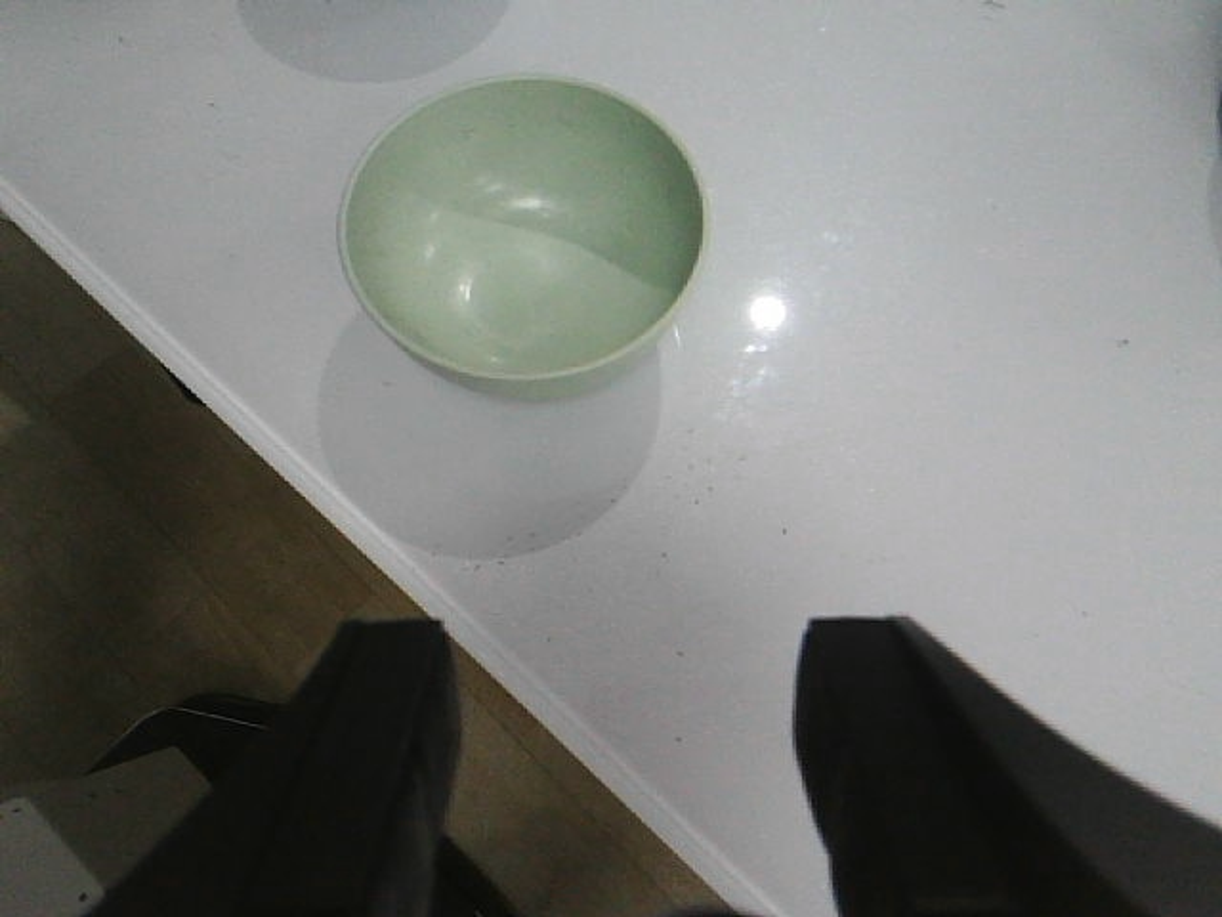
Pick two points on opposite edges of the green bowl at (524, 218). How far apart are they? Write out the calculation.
Physical size: about 12.6 cm
Opposite edges: (367, 153), (675, 307)
Apparent size = sqrt((675 - 367)^2 + (307 - 153)^2) = 344 px
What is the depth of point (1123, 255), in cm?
39.7
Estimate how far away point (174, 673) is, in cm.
100.6
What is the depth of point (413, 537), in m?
0.347
